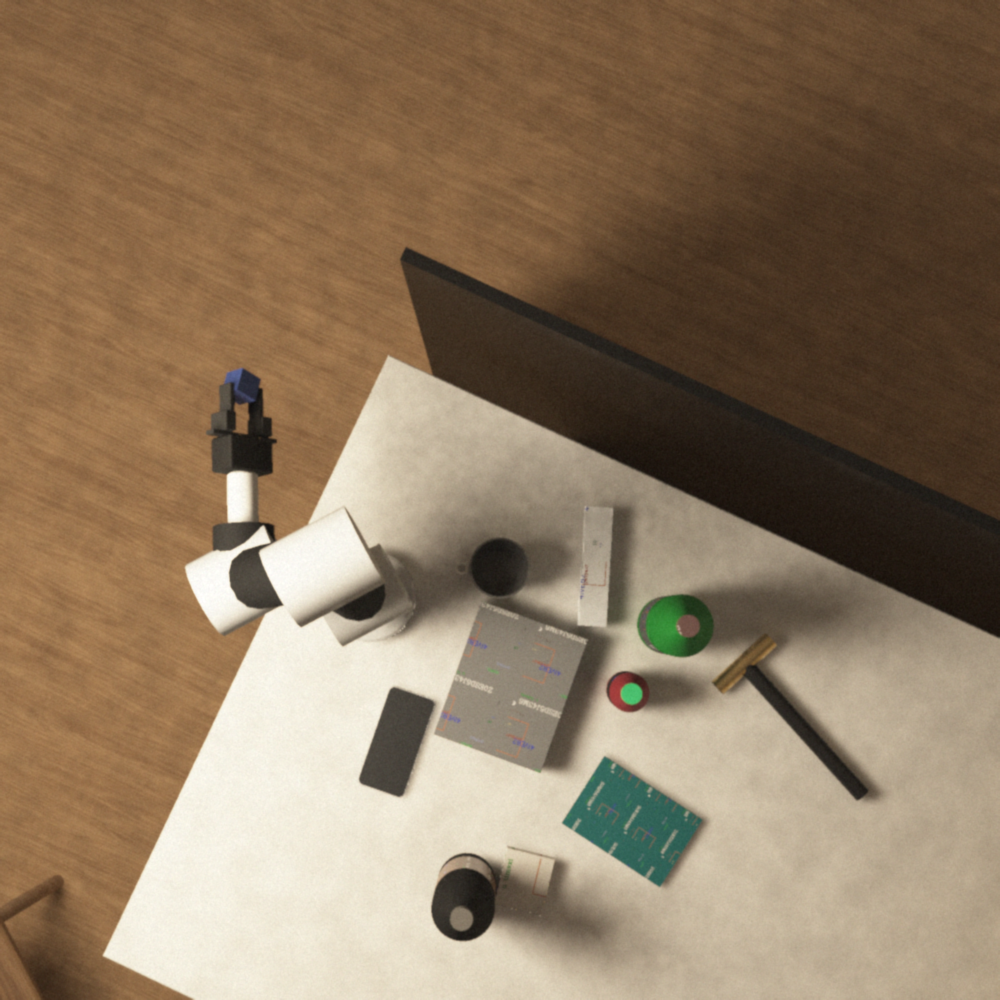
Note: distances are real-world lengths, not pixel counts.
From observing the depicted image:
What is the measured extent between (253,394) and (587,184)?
57.09 inches

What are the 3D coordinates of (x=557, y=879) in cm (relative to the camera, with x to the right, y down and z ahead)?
(8.7, 57.5, 249.8)

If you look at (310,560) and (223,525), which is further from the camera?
(223,525)

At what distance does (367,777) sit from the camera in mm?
2502

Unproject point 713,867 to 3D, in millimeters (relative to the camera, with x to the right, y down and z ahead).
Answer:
(323, 557, 2499)

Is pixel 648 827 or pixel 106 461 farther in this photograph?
pixel 106 461

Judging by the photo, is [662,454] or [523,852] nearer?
[523,852]

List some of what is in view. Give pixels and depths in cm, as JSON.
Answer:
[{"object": "phone", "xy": [396, 741], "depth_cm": 250.5}]

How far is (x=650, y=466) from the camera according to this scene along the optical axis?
10.651 feet

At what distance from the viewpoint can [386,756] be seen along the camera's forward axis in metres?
2.504

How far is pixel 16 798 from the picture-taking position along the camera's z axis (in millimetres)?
3356

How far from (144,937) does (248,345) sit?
1352 millimetres

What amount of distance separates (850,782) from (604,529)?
0.530 metres

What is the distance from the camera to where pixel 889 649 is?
8.276 ft

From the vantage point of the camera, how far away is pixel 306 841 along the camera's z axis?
8.212ft

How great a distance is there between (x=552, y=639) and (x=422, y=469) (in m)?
0.332

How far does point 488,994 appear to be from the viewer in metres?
2.486

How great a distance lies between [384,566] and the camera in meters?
2.303
